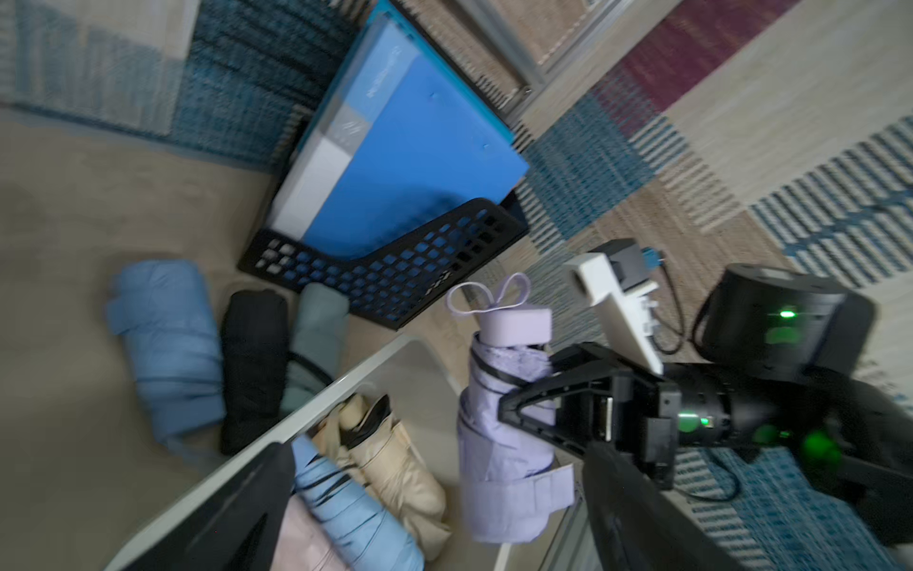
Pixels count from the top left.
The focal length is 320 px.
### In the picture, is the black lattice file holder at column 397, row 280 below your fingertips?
No

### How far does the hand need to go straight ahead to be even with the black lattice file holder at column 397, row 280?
~33.3 centimeters

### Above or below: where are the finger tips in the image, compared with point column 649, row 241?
Below

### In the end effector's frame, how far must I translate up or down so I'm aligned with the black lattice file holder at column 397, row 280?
Down 11.6 centimeters

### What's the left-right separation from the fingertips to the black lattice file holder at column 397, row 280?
Left 6.1 centimeters

